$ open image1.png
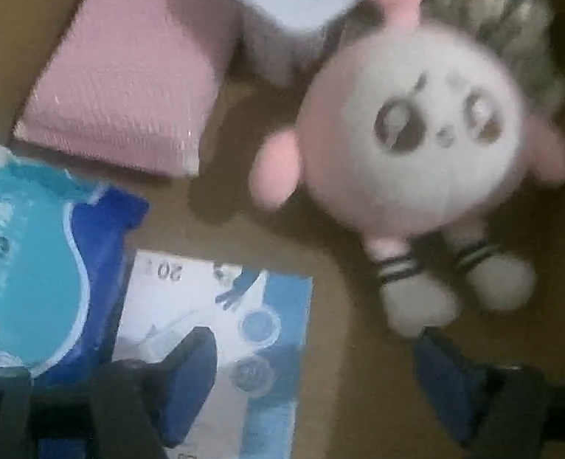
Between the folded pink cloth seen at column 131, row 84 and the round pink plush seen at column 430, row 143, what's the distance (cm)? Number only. 12.7
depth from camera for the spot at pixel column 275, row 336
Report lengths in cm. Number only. 19.7
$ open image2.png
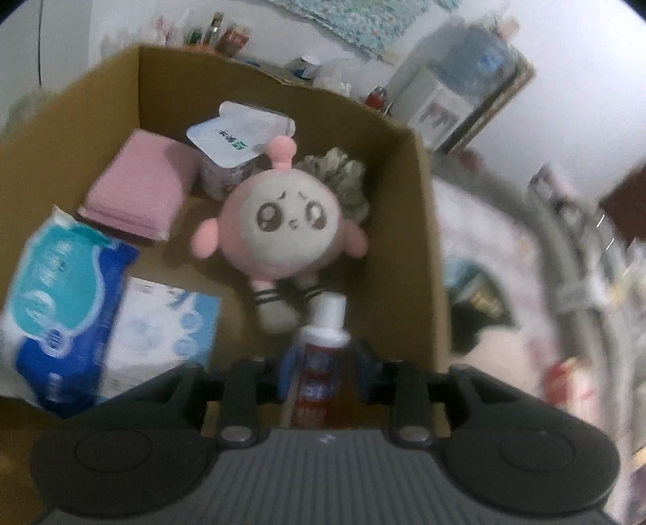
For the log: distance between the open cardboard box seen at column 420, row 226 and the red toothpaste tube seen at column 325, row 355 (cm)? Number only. 11.0
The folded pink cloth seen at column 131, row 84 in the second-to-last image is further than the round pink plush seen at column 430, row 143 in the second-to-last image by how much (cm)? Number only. 3.8
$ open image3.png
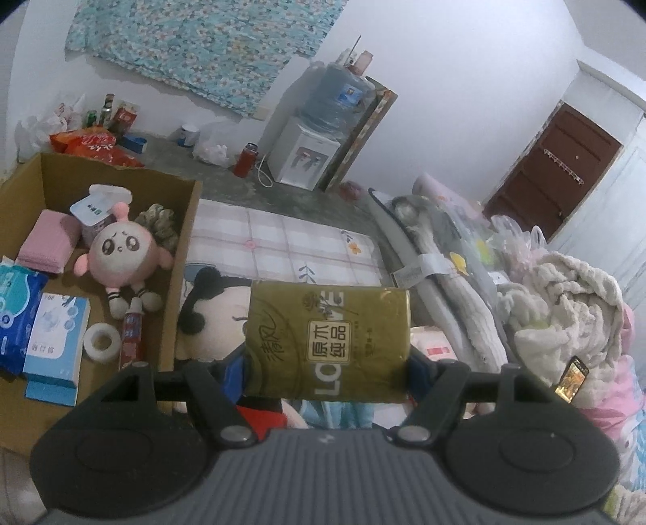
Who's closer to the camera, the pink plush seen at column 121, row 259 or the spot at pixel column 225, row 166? pink plush seen at column 121, row 259
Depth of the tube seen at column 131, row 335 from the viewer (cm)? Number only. 27.9
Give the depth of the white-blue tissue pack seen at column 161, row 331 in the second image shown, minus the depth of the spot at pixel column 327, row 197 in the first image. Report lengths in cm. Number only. -4.0
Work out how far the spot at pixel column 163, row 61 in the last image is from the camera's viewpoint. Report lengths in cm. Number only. 106.4
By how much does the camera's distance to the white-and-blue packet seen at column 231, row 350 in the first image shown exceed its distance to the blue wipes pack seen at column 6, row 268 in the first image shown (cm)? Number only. 2.6
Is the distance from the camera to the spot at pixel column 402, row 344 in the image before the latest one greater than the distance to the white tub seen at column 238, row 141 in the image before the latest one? No
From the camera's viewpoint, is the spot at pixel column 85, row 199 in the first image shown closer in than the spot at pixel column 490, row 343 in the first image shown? Yes
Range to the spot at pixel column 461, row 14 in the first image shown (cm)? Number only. 23.6
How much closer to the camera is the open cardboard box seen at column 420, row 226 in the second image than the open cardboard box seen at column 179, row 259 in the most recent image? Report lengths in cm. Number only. 8.8
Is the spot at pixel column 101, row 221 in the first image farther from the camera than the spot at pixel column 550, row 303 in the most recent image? No
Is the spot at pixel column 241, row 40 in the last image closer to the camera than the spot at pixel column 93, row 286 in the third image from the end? No
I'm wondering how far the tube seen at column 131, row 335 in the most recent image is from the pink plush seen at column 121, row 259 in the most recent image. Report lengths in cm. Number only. 9.1
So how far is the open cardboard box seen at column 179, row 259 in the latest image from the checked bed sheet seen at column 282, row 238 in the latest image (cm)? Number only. 30.9
